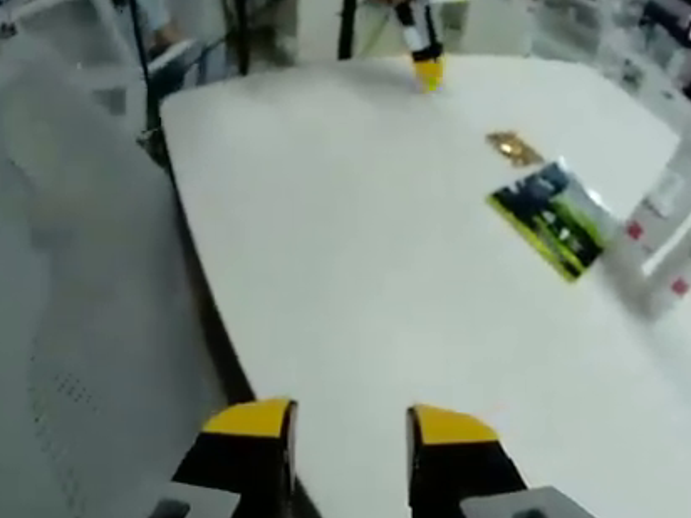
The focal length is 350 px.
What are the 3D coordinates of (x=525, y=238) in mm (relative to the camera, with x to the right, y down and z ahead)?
(161, -16, 289)

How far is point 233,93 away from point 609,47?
2.016 metres

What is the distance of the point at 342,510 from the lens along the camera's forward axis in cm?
15.6

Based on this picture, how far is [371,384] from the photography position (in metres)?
0.203

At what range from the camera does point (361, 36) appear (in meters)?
2.531

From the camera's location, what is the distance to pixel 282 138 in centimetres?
34.4

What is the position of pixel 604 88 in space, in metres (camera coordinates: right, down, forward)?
(0.698, -0.447, 0.683)

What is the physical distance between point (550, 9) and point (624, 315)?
1939 millimetres

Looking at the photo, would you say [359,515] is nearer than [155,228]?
Yes

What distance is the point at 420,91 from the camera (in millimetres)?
448

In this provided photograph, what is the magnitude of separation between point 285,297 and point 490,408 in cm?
15.2

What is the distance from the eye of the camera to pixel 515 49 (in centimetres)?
204.7

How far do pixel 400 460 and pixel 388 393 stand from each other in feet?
0.137

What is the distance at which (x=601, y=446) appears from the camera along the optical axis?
0.580ft

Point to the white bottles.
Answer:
(683,217)

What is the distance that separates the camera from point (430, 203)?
11.99 inches

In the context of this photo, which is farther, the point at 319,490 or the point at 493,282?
the point at 493,282

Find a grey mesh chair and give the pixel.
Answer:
(4, 326)

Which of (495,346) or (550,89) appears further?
(550,89)
